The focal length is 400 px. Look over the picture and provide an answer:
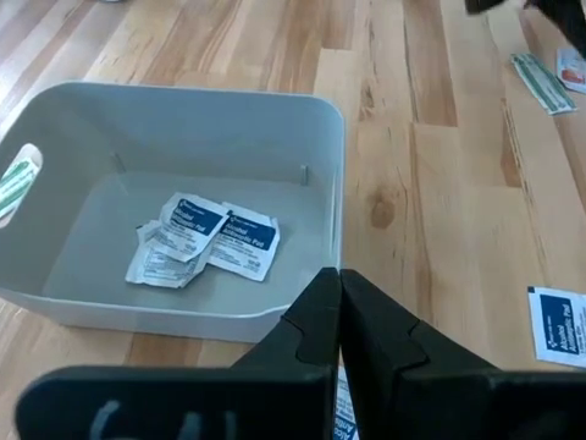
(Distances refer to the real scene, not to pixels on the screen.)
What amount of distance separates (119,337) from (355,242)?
167 mm

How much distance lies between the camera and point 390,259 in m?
0.274

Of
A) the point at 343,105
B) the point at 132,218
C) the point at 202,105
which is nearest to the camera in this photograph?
the point at 202,105

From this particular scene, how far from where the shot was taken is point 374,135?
34.2cm

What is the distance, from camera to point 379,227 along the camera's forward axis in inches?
11.37

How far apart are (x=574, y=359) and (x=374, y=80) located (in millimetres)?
284

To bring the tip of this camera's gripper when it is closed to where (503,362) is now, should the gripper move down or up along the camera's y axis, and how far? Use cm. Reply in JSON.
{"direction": "down", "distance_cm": 6.7}

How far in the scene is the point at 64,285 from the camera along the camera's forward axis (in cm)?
26.5

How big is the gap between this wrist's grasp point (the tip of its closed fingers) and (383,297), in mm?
24

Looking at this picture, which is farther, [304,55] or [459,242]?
[304,55]

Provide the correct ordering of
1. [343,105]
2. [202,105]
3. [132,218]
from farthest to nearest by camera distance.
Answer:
[343,105]
[132,218]
[202,105]

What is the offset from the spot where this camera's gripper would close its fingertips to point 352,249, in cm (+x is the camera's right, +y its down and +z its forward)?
(2.8, 0.1, 17.0)

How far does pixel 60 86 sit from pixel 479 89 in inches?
13.81

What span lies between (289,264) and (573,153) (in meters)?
0.263

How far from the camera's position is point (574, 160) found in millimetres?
323

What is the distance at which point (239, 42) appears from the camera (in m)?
0.420

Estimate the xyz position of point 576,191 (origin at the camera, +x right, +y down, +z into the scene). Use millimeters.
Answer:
(226, -23, 305)

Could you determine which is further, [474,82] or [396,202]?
[474,82]

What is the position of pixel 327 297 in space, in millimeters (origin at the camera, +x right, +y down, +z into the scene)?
(8, 17, 85)

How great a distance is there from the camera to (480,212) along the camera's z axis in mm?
295

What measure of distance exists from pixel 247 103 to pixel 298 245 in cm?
10.1

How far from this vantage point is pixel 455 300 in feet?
0.842

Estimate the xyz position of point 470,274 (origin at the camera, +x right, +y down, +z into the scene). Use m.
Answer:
(0.122, 0.037, 0.267)

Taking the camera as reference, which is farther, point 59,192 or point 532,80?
point 532,80

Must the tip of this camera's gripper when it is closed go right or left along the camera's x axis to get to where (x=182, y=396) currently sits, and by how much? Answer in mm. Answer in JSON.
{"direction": "left", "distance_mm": 24}

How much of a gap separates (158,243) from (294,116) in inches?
4.96

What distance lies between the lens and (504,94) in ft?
1.217
